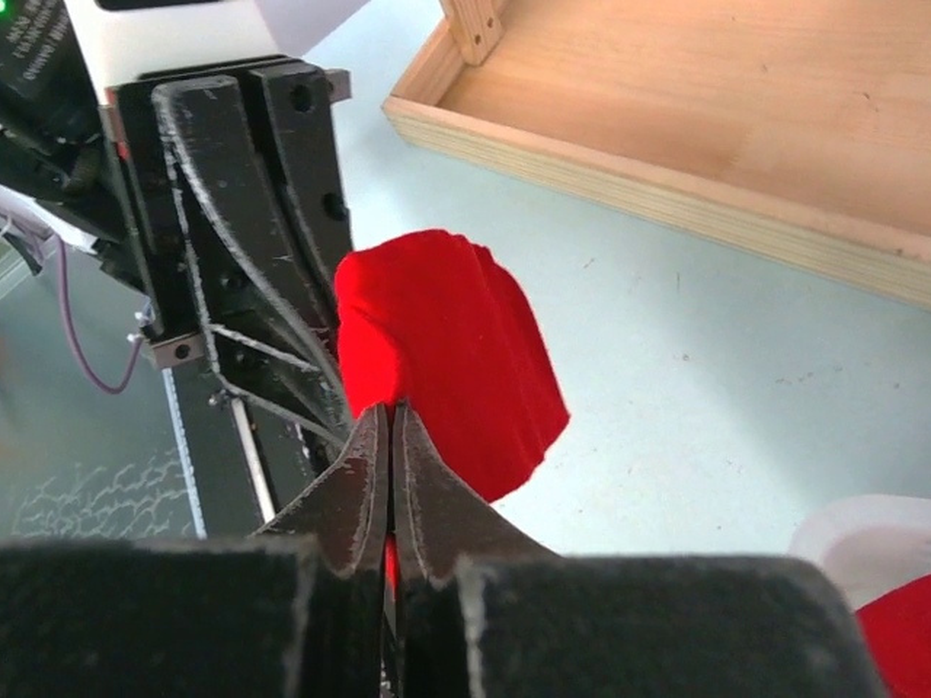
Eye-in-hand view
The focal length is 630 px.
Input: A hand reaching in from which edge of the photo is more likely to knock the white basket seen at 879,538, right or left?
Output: right
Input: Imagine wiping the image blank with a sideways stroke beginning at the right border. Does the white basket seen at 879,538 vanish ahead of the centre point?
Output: yes
